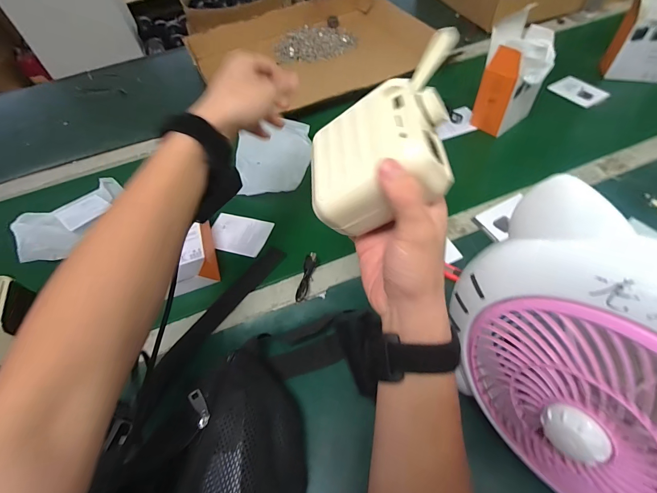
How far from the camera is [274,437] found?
1.080ft

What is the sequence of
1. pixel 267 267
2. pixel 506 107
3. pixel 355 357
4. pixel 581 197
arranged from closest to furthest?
pixel 581 197 → pixel 355 357 → pixel 267 267 → pixel 506 107

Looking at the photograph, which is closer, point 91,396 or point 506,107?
point 91,396

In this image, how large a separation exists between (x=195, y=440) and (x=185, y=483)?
0.108ft

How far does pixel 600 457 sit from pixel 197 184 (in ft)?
1.159

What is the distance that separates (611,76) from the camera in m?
0.716

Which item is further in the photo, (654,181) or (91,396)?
(654,181)

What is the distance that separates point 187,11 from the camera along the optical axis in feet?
5.066

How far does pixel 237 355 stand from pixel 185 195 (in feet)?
0.628

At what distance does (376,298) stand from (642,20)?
0.827 meters

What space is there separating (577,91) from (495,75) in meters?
0.276

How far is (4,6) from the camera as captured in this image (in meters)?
1.653

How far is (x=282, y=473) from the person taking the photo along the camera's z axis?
1.034 ft

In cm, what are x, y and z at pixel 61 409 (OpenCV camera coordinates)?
(-16.4, 10.0, 20.8)

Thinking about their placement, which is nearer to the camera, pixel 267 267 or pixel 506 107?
pixel 267 267

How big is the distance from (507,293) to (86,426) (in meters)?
0.302

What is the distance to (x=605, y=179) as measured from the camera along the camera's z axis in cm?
55.1

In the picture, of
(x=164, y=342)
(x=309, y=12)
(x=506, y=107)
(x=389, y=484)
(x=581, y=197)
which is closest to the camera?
(x=581, y=197)

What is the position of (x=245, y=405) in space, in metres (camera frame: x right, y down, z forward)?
(-0.083, 0.160, 0.339)

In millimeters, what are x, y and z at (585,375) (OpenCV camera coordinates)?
(164, 83, 215)

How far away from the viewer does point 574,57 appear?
92.1 centimetres

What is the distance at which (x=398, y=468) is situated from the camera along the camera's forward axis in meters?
0.237

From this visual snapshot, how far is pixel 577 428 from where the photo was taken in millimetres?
219
